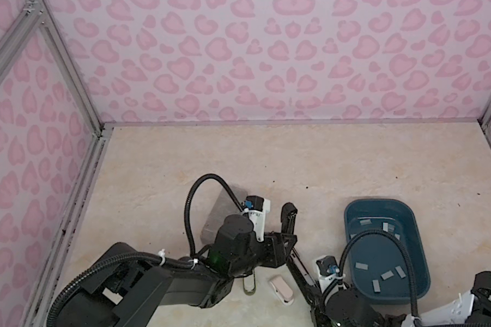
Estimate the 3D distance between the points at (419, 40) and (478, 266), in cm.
57.8
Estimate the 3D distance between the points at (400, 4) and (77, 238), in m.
0.978
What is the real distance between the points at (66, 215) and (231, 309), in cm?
53.2
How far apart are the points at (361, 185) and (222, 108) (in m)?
0.469
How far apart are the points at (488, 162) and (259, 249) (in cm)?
73.8
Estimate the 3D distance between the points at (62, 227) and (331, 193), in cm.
70.7
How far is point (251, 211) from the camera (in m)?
0.833
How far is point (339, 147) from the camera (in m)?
1.181
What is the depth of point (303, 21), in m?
1.023
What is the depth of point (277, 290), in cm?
88.3
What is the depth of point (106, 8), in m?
0.983
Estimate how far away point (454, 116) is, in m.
1.273
